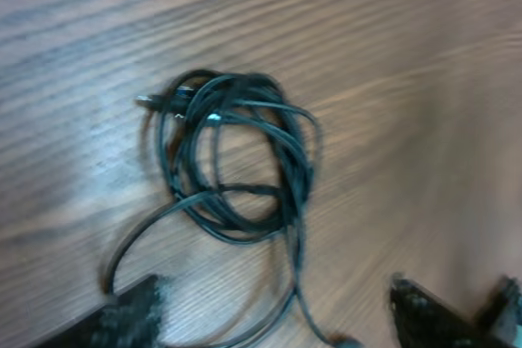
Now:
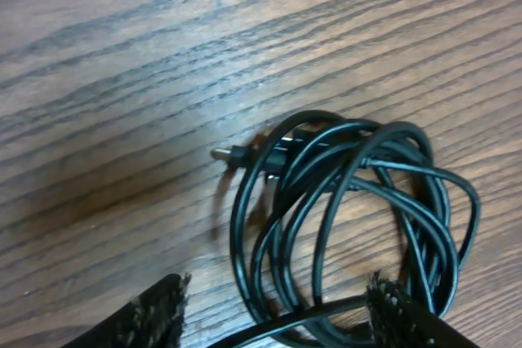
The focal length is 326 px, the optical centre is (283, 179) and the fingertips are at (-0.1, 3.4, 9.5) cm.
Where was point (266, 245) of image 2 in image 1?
[179, 156]
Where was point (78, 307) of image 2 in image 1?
[46, 215]
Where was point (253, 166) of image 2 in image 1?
[165, 108]
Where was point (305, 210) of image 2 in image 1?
[201, 131]
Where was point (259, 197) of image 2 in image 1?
[172, 131]
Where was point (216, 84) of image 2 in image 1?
[132, 54]
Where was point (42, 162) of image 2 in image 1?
[6, 109]
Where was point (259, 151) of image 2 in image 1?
[167, 98]
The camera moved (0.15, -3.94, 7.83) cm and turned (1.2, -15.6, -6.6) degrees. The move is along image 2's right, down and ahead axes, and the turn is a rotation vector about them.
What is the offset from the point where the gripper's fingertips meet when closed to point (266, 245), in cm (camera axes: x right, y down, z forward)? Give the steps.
Match in image 1: (179, 156)
Lens distortion: small
Corrected for the turn = (179, 156) rotated by (-1.2, 15.6, 6.6) degrees = (274, 158)
Parallax in y = 158 − 245 = -87 px
Pixels from centre = 158 − 179 = -21 px
Depth = (focal length × move down − pixels from centre × move ahead) / parallax = (326 × (-3.94) − (-21) × 7.83) / (-87) = (-1284.44 − (-164.43)) / (-87) = -1120.01 / (-87) = 12.9 cm
Right of the camera = (x − centre x) × depth / focal length = (266 − 283) × 12.9 / 326 = -0.7 cm
Down from the camera = (y − centre y) × depth / focal length = (245 − 179) × 12.9 / 326 = 2.6 cm
From the fingertips = (right, down, depth) − fingertips = (-0.7, 2.6, 12.9) − (-0.1, 3.4, 9.5) = (-0.6, -0.8, 3.4) cm
Is that point where the fingertips would close? no
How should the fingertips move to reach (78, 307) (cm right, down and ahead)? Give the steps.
Match in image 1: (46, 215)
Lens distortion: small
Corrected for the turn = (46, 215) rotated by (-1.2, 15.6, 6.6) degrees = (159, 197)
Parallax in y = 197 − 307 = -110 px
Pixels from centre = 197 − 179 = 18 px
Depth = (focal length × move down − pixels from centre × move ahead) / parallax = (326 × (-3.94) − 18 × 7.83) / (-110) = (-1284.44 − 140.94) / (-110) = -1425.38 / (-110) = 13.0 cm
Right of the camera = (x − centre x) × depth / focal length = (78 − 283) × 13.0 / 326 = -8.2 cm
Down from the camera = (y − centre y) × depth / focal length = (307 − 179) × 13.0 / 326 = 5.1 cm
From the fingertips = (right, down, depth) − fingertips = (-8.2, 5.1, 13.0) − (-0.1, 3.4, 9.5) = (-8.1, 1.7, 3.5) cm
Is that point where the fingertips would close? no
